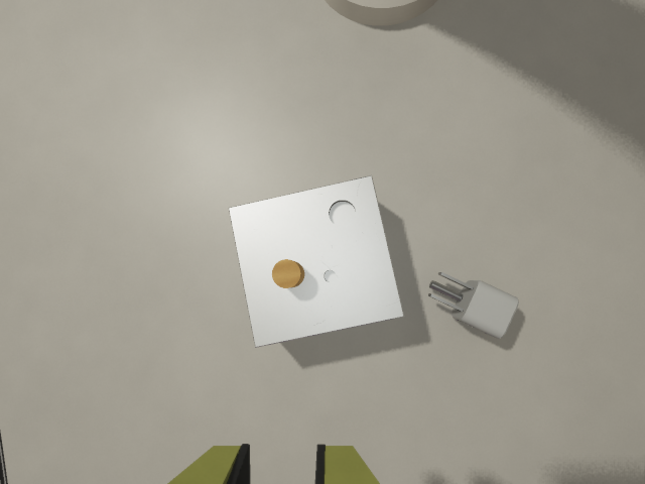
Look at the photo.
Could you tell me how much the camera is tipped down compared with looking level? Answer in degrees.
83

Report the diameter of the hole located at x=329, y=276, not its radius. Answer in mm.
6

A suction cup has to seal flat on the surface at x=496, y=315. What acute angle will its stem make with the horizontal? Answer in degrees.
90

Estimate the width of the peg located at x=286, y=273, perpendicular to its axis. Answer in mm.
13

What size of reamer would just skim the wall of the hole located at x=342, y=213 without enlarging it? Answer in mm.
13

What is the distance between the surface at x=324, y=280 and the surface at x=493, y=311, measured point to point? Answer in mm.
88

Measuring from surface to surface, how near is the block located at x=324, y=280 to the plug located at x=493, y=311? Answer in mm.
18

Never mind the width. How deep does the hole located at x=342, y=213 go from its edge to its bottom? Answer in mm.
4

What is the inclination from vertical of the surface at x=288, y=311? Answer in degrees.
90

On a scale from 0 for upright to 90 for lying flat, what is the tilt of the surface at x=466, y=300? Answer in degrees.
2

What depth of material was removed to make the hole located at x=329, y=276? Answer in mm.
5

